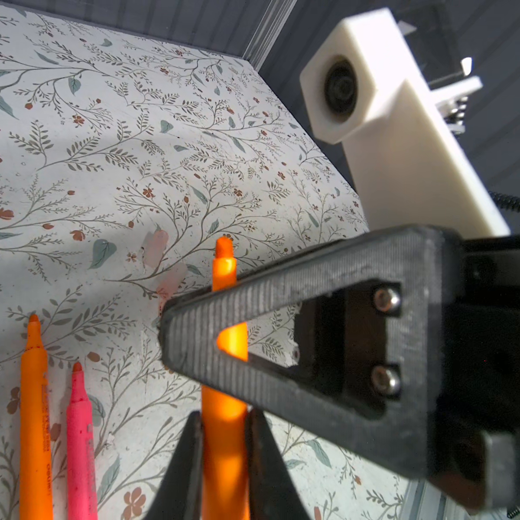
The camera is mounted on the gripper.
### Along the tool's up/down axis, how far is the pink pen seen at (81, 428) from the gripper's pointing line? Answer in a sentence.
Relative to where the jaws point in the wrist view, the pink pen seen at (81, 428) is 8.5 centimetres down.

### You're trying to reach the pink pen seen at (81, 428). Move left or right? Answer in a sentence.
For alignment with the pink pen seen at (81, 428), the direction of travel is left.

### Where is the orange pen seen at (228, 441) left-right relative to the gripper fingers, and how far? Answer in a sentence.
The side offset from the fingertips to the orange pen seen at (228, 441) works out to 0.1 centimetres right.

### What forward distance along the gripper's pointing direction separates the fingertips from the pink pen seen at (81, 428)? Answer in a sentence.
Along the tool axis, the pink pen seen at (81, 428) sits beyond the tool tip by 5.7 centimetres.

